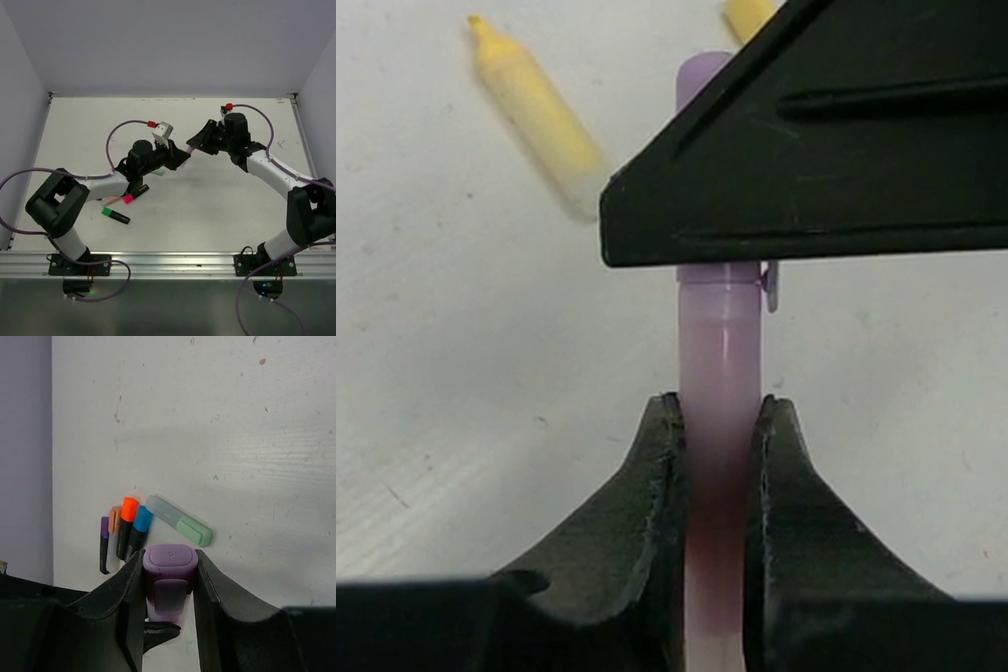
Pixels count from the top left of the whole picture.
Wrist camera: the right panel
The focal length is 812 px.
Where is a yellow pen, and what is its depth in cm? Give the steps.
Position in the image: (538, 119)
Opposite edges: (519, 127), (561, 98)
Apparent span = sqrt((561 - 519)**2 + (127 - 98)**2) = 51 px
Physical span ~ 2.1 cm
Depth = focal length * physical span / apparent span = 812 * 2.1 / 51 = 33.4 cm
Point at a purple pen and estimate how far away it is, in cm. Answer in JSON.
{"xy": [714, 349], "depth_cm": 12.9}
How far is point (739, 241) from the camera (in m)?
0.124
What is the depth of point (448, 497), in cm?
25.4
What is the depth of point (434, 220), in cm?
29.6
